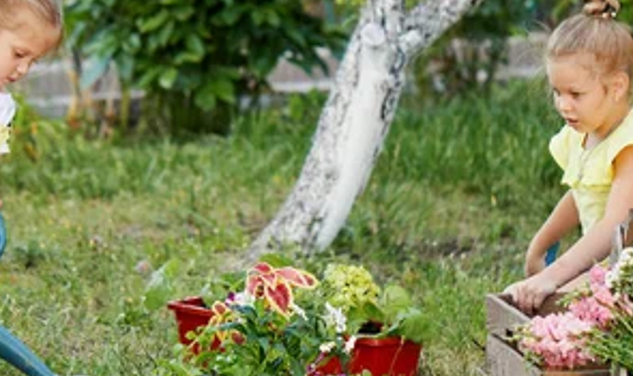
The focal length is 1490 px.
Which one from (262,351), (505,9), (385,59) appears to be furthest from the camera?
(505,9)

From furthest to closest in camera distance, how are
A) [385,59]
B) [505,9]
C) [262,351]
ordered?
[505,9], [385,59], [262,351]

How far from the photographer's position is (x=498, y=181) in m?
6.05

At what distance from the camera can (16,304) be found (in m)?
4.57

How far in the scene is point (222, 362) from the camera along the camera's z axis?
3418 millimetres

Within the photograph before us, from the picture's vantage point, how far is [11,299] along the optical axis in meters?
4.57

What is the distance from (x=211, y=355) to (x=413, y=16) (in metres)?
1.81

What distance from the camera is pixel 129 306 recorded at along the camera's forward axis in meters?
4.32

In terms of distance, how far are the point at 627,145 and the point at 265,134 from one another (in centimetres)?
339

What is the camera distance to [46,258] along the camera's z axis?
5151 mm

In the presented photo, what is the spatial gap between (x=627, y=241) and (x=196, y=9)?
13.3 ft

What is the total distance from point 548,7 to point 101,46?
2889mm

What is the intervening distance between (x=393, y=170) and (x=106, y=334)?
7.16 feet

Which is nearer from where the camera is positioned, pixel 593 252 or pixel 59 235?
pixel 593 252

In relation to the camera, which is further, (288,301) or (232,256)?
(232,256)

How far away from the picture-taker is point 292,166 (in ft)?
20.7

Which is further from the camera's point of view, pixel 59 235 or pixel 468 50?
pixel 468 50

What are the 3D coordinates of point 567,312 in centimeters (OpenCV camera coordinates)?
(58, 29, 345)

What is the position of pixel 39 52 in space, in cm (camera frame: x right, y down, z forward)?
(-64, -31, 346)

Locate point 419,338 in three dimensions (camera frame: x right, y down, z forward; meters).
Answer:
(0.26, 0.38, 3.74)

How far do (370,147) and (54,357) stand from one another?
55.6 inches

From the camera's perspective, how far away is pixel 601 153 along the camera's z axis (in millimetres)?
3814

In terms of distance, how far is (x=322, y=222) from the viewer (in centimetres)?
494
